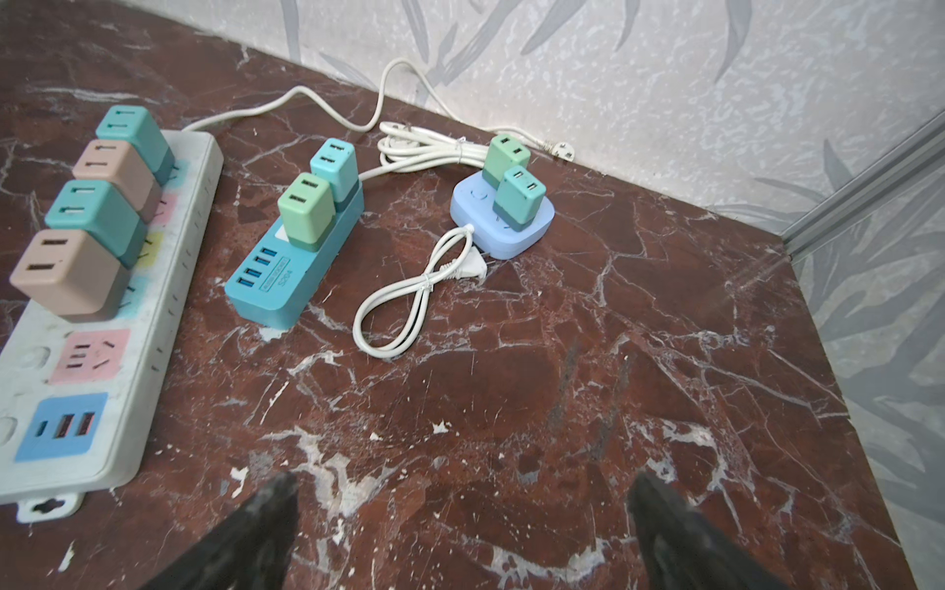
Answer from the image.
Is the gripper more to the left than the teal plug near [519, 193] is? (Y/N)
Y.

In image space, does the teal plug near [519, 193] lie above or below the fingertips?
Above.

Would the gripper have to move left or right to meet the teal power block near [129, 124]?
Left.

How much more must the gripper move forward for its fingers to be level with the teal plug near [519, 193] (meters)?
Around 0.26 m.

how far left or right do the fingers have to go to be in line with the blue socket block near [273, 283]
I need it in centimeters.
Left 15 cm.

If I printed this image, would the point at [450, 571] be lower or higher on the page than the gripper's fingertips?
Lower.

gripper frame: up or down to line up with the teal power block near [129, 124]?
Up.

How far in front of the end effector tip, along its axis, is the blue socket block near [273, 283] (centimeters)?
Around 18 cm.

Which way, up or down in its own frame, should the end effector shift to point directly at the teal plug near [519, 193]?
Up.

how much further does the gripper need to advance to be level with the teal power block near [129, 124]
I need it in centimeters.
Around 24 cm.

